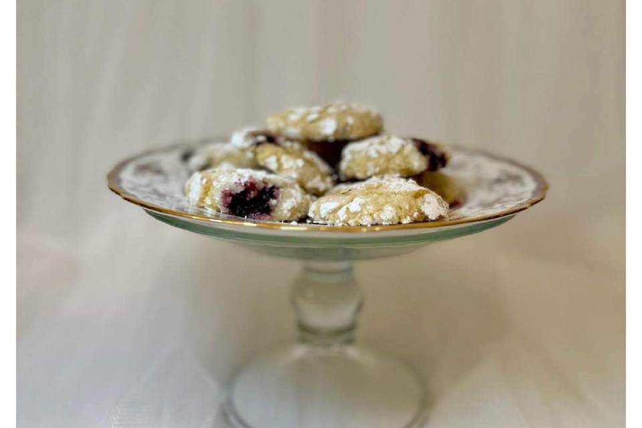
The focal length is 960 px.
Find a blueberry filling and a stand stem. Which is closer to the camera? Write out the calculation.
Blueberry filling: at (251, 200), depth: about 42.6 cm
Stand stem: at (326, 303), depth: about 51.7 cm
Compare the depths: 42.6 < 51.7
Closer: blueberry filling
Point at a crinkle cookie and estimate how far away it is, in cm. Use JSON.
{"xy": [377, 204], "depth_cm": 40.7}
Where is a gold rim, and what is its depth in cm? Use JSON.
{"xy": [328, 229], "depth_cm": 38.5}
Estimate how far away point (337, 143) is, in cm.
49.2
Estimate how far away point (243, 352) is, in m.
0.571
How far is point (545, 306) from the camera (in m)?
0.620
